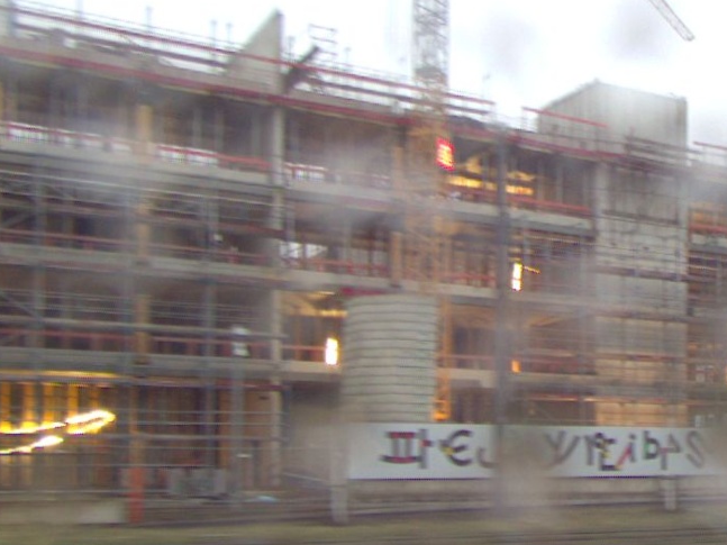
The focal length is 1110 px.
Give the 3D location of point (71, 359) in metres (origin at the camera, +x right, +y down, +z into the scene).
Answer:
(-10.92, 3.30, 44.57)

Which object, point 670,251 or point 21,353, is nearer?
point 21,353

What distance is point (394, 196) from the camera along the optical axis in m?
50.5

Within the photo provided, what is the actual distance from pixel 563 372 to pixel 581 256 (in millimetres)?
5995

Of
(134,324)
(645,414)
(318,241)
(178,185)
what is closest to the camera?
(134,324)

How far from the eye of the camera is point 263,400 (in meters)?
48.0

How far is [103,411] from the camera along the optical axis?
173ft

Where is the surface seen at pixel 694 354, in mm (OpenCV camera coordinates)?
(16600, 3786, 53831)

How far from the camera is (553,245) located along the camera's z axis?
57.3 meters

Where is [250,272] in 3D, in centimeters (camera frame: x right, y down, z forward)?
(-453, 7, 4763)

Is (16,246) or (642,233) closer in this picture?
(16,246)

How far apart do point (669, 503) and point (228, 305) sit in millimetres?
26859

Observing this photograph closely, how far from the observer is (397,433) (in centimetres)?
4180

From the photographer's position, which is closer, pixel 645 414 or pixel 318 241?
pixel 645 414

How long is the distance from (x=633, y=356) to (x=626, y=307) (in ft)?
10.8

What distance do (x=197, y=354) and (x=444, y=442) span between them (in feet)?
35.6

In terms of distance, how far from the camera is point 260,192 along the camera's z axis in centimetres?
4827

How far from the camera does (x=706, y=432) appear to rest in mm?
47201

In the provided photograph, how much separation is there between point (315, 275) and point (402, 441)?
9733mm

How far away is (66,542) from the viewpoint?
20.6 meters

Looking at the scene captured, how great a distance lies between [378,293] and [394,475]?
6.90 meters

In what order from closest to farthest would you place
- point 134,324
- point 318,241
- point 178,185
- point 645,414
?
point 134,324, point 178,185, point 645,414, point 318,241

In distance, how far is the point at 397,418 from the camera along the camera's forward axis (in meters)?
41.7
